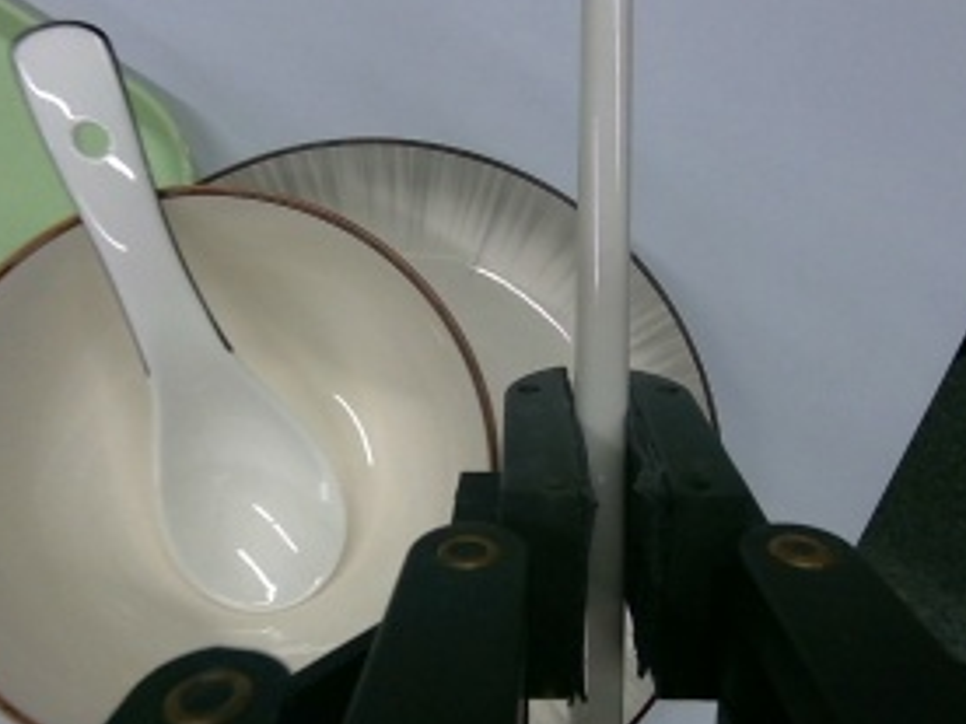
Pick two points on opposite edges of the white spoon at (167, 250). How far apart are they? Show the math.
True size ≈ 13.5 cm
Edges: (95, 30), (285, 608)
Size in pixels = √((285 − 95)² + (608 − 30)²) = 608 px
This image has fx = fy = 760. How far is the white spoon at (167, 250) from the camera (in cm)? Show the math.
Distance from the camera = focal length × true size / size in pixels = 760 × 13.5 / 608 = 16.9 cm
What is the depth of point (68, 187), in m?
0.14
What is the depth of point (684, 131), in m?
0.24
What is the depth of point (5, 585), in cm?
15.6
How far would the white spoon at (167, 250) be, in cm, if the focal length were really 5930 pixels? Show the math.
Distance from the camera = focal length × true size / size in pixels = 5930 × 13.5 / 608 = 131.7 cm
